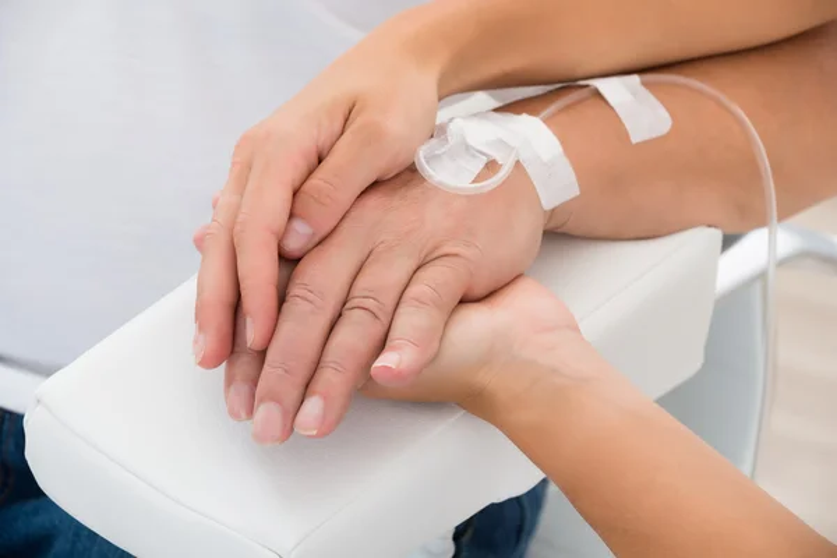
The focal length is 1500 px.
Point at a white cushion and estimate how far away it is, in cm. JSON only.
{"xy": [356, 474], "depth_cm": 72.5}
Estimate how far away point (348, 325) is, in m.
0.76
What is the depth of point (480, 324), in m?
0.79
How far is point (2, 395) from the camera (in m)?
0.97
